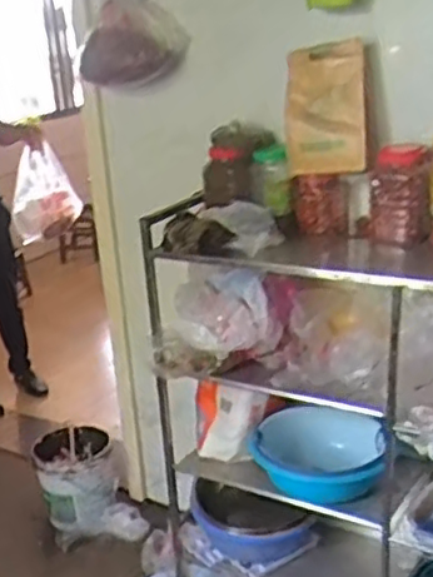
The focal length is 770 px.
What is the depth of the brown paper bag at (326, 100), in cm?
167.2
